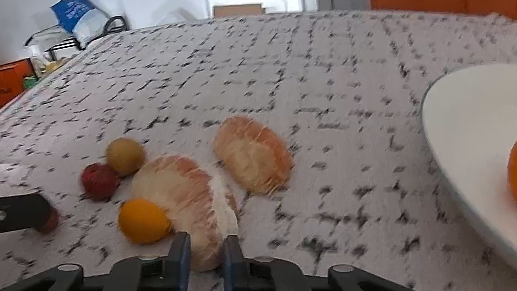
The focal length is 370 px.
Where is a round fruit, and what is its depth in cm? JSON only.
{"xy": [143, 221], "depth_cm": 18.2}
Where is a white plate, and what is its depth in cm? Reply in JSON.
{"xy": [476, 112], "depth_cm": 19.3}
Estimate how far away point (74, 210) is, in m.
0.228
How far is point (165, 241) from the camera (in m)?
0.189
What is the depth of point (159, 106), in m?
0.306
